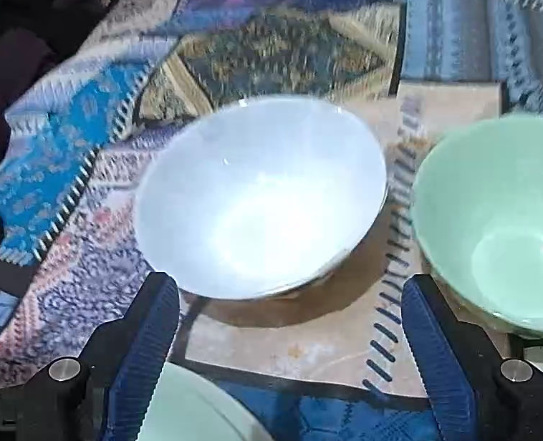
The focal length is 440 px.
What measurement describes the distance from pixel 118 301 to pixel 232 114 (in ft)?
0.46

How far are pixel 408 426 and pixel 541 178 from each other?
6.12 inches

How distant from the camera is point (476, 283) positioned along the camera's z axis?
21.6 cm

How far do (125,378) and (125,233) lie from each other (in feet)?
0.80

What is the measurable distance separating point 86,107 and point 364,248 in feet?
1.14

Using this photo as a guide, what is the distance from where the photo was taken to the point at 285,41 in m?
0.39

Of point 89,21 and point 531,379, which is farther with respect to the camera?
point 89,21

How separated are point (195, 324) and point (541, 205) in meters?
0.21

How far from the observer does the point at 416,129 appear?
0.27m

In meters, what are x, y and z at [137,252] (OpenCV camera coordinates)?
(-0.089, 0.022, 0.284)

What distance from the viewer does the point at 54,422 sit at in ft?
0.21

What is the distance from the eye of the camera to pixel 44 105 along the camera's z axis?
1.799ft

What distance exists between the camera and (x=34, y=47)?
1.979 feet

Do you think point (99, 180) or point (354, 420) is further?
point (99, 180)

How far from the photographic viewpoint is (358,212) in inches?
8.84

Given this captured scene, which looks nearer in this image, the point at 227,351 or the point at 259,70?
the point at 227,351

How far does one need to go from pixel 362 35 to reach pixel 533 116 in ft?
0.72

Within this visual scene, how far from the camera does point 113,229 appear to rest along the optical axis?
1.060ft

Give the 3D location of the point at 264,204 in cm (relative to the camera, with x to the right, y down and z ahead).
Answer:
(-0.4, -1.0, 28.5)

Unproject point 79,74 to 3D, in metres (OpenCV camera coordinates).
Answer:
(-0.260, -0.190, 0.533)

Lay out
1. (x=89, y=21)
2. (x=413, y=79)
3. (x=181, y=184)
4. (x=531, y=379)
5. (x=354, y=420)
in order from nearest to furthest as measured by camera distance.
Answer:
(x=531, y=379), (x=354, y=420), (x=181, y=184), (x=413, y=79), (x=89, y=21)

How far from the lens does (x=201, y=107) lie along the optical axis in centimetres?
38.7

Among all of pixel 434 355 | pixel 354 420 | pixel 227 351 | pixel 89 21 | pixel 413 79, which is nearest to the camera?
pixel 434 355
